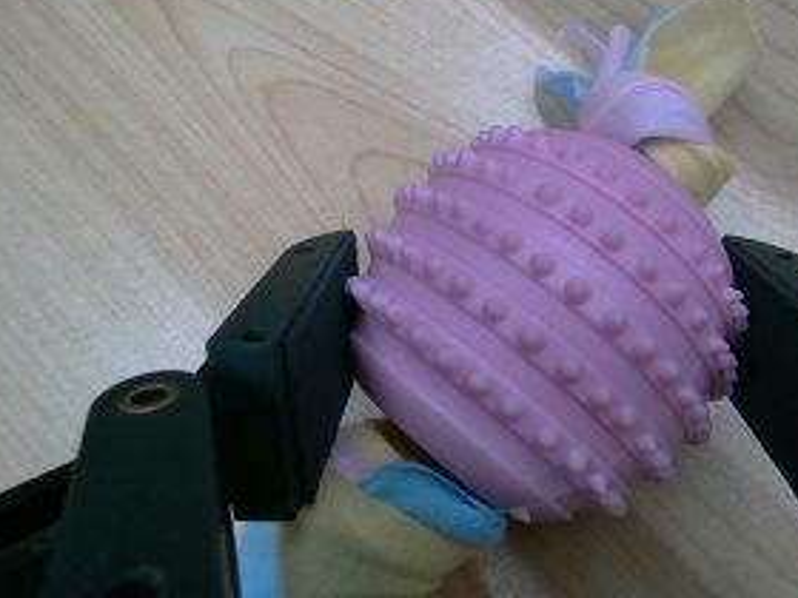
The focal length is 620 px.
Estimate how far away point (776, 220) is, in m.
0.128
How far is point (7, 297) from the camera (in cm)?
13.6
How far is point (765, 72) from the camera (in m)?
0.138
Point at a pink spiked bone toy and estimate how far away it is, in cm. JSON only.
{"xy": [551, 323], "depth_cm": 7.1}
